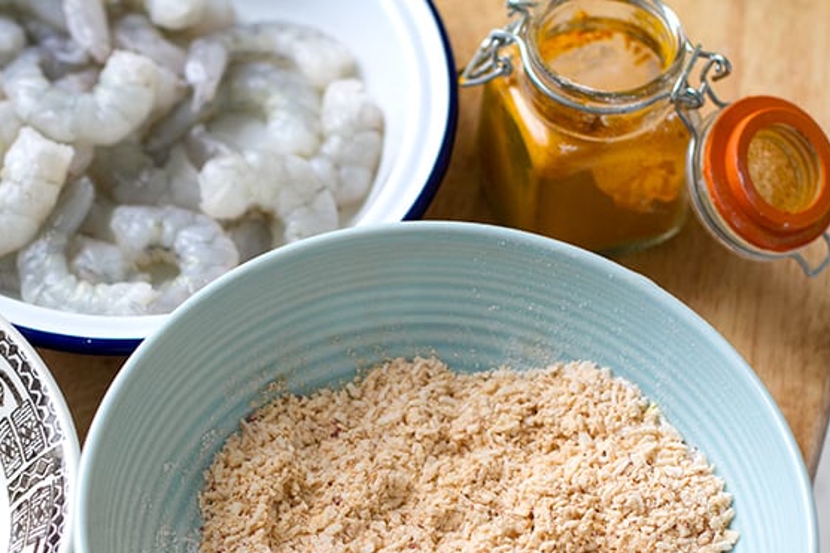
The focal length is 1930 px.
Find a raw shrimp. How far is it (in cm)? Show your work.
Position in the image: (122, 258)
Opposite edges: (17, 264), (237, 251)
Span in the image = √((237 − 17)² + (264 − 251)²) = 220 px
True span ≈ 6.0 cm
Distance = focal length × true span ÷ span in the image = 1930 × 6.0 ÷ 220 = 52.6 cm
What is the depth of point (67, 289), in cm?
51.4
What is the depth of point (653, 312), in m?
0.46
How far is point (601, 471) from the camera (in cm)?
45.7
